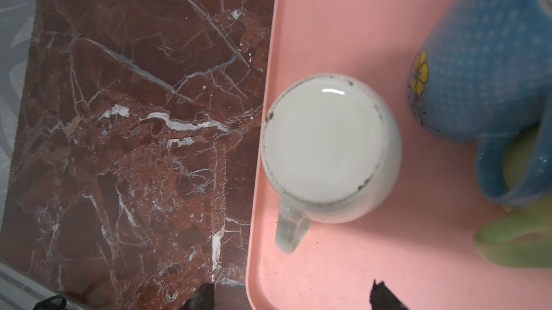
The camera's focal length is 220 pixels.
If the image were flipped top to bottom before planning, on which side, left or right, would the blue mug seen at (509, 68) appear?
right

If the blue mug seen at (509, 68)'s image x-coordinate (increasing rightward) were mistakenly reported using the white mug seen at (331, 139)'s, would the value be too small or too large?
too small

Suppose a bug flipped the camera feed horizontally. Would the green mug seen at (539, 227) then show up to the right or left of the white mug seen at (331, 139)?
left

